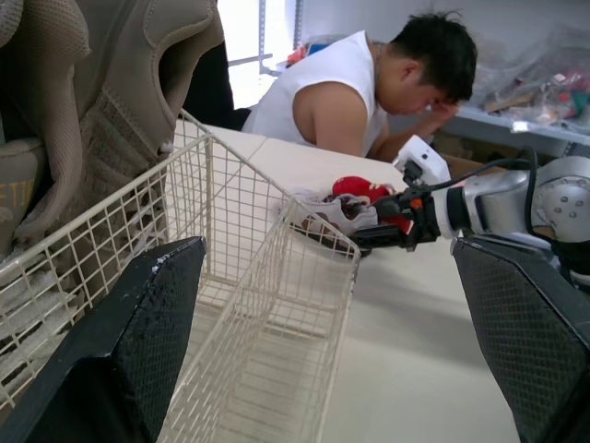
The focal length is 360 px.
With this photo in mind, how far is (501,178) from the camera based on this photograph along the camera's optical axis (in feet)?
1.147

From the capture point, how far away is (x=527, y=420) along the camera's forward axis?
0.220ft

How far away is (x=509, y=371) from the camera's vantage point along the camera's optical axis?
0.073 metres

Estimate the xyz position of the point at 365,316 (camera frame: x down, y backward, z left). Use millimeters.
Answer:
(102, -395, -80)

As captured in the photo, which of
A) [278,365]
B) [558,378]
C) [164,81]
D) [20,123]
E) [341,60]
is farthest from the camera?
[341,60]

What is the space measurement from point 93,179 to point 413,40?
829 millimetres

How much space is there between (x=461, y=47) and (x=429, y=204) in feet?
1.941

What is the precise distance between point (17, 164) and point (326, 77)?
78.0 cm

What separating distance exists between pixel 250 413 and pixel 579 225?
318mm

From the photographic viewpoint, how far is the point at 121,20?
0.164 m

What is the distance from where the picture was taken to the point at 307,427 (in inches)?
11.44

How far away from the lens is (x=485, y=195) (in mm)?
348

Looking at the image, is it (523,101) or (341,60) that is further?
(523,101)

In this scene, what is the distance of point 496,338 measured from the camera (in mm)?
77

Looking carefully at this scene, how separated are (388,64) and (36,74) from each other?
86.0 cm

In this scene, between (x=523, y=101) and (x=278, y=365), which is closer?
(x=278, y=365)

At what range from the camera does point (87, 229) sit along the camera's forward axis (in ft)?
0.585

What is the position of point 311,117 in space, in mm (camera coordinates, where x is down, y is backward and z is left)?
(-247, -842, -43)

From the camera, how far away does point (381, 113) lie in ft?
3.096

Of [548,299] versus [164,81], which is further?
[164,81]

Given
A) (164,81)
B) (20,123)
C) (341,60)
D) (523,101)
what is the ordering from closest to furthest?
(20,123)
(164,81)
(341,60)
(523,101)

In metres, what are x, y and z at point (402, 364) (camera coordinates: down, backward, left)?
(0.138, -0.351, -0.108)

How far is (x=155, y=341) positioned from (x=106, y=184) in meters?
0.155
